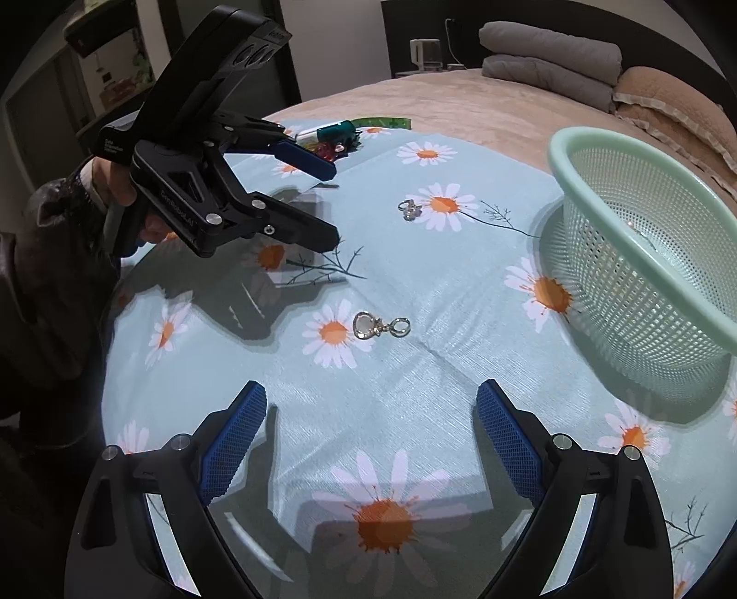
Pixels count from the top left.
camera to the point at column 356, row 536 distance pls 8.7 centimetres, roughly.
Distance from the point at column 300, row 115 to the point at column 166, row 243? About 44.6 centimetres, straight-line.
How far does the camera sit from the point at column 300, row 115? Close to 50.5 centimetres.
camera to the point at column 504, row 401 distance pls It's about 9.2 centimetres away.
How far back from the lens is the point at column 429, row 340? Somewhere near 14.3 centimetres.
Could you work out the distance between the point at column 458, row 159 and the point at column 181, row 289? Around 27.8 centimetres.
